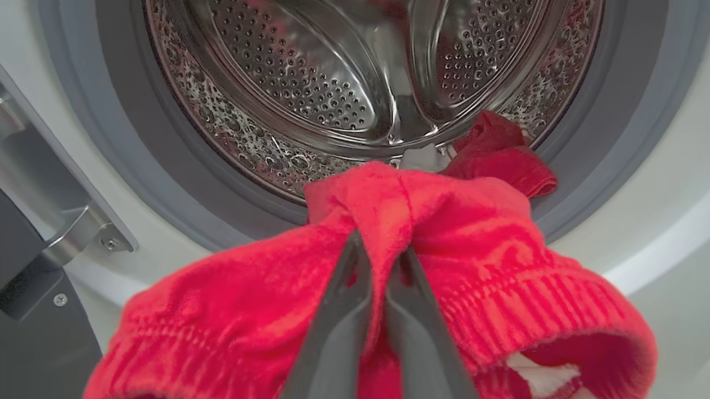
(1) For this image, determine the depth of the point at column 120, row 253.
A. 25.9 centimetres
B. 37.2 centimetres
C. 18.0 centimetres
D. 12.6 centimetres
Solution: A. 25.9 centimetres
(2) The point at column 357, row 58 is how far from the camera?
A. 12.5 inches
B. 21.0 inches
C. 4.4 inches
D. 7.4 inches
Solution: B. 21.0 inches
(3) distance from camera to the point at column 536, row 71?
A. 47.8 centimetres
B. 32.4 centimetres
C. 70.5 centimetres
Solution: A. 47.8 centimetres
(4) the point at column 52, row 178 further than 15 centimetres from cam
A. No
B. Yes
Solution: B. Yes
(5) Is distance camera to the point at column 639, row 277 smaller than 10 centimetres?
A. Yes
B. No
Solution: B. No
